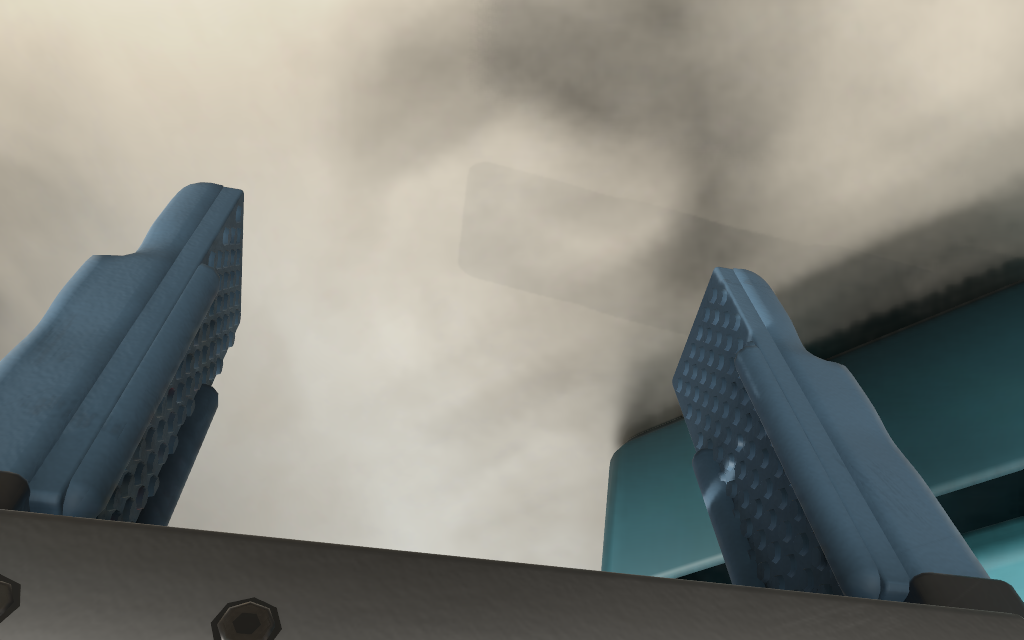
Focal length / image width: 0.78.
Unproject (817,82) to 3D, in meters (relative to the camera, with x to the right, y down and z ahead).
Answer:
(0.059, -0.046, 0.155)

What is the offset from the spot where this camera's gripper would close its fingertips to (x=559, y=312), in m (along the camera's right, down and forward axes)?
(0.018, 0.003, 0.039)

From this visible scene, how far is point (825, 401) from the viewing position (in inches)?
4.60

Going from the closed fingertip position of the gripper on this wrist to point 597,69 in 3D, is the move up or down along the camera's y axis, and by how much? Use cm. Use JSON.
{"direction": "up", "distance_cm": 4.5}

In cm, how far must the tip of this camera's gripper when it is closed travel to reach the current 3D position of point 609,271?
4.3

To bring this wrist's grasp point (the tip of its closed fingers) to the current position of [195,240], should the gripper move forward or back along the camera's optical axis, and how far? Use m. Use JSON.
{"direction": "back", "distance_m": 0.032}

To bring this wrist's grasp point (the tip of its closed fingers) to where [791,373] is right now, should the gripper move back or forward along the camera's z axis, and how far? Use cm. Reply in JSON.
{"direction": "back", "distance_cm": 3.0}

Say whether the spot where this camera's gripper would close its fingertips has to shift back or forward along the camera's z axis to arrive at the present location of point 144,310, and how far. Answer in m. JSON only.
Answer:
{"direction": "back", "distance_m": 0.049}

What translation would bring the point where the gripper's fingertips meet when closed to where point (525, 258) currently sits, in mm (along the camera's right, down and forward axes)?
(10, -9, 33)

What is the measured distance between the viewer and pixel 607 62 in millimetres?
159

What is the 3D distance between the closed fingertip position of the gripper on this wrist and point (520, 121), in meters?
0.040

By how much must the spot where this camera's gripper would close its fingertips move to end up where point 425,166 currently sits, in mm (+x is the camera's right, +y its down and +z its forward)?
(-12, -29, 24)

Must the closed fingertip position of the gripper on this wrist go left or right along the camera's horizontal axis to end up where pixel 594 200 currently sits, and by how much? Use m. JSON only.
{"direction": "right", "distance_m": 0.025}

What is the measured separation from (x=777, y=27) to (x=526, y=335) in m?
0.088

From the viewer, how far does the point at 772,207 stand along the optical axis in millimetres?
170

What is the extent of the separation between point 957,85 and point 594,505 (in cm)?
13.6

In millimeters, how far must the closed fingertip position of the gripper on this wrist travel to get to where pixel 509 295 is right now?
39

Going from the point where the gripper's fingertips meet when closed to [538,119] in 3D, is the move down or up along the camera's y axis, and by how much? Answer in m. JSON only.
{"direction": "up", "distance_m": 0.037}

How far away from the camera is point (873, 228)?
16.9cm

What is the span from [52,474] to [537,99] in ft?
0.383
